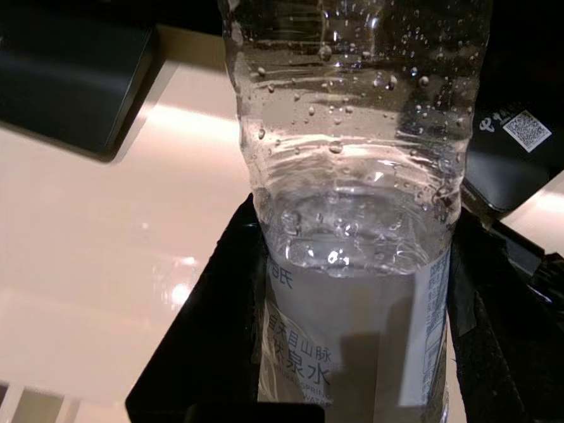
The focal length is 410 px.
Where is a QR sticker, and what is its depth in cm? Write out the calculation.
Pixel: (528, 130)
Opposite edges: (514, 117), (540, 143)
Apparent size = √((540 - 514)² + (143 - 117)²) = 37 px
Real size ≈ 2.3 cm
Depth = focal length · real size / apparent size = 410 · 2.3 / 37 = 25.5 cm
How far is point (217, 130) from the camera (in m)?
0.29
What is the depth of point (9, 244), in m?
0.27
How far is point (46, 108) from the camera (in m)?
0.28
